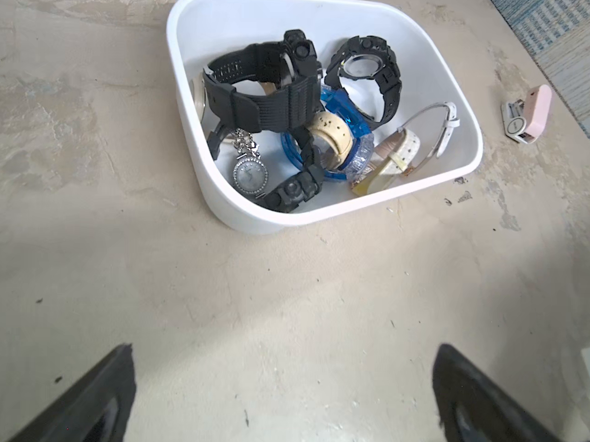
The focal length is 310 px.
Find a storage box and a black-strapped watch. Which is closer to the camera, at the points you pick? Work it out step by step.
Storage box: at (222, 17), depth ≈ 22.4 cm
Black-strapped watch: at (363, 59), depth ≈ 28.6 cm
Compare the depths: 22.4 < 28.6
Answer: storage box
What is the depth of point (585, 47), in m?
0.503
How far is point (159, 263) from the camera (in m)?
0.191
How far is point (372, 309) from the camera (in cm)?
23.3
